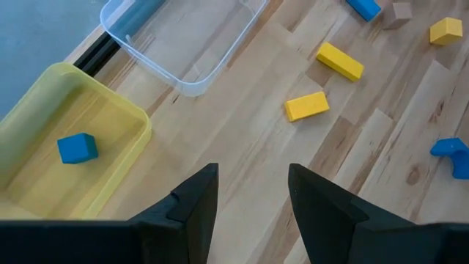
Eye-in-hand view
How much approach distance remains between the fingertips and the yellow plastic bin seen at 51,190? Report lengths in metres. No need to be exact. Approx. 0.16 m
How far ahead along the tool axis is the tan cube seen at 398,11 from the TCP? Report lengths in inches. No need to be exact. Approx. 13 in
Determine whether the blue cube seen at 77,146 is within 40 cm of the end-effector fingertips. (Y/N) Y
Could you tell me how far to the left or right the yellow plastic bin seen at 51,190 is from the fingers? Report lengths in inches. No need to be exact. 10 in to the left
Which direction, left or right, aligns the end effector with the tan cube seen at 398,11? Right
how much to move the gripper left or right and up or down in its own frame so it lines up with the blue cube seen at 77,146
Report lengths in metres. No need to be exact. 0.20 m to the left and 0.05 m down
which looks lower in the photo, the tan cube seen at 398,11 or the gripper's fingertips The gripper's fingertips
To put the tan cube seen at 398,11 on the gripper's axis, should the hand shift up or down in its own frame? Up
